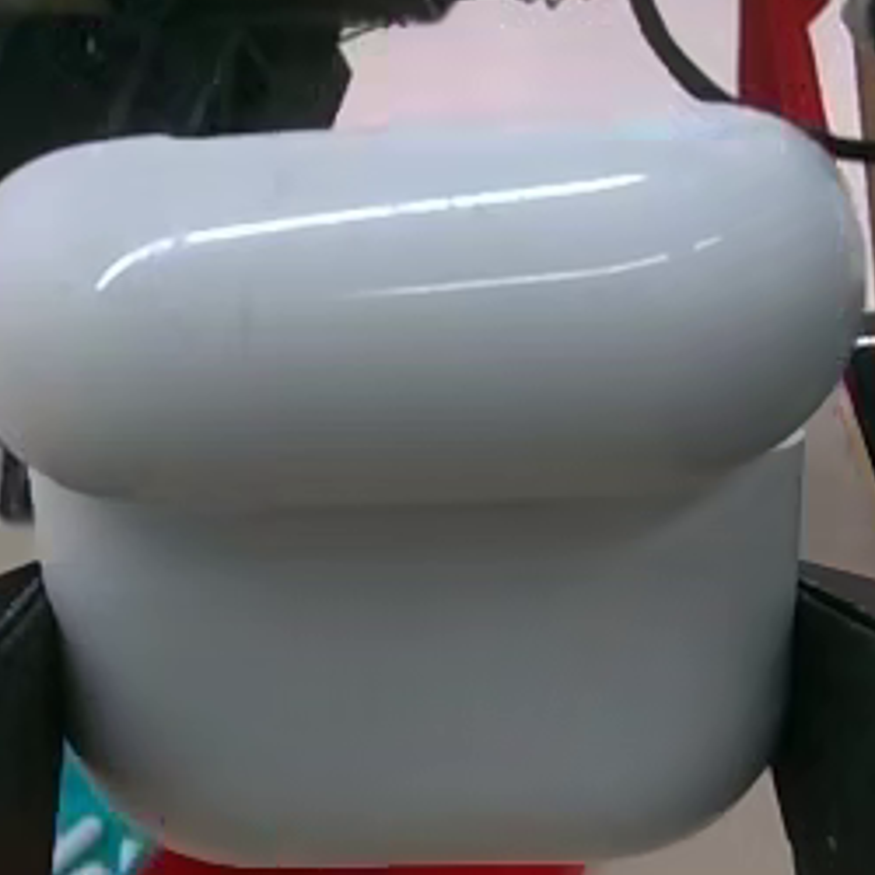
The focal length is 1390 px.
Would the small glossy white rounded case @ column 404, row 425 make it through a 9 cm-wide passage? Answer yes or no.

yes

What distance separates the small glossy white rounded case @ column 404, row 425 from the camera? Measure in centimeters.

7.6 cm or so.

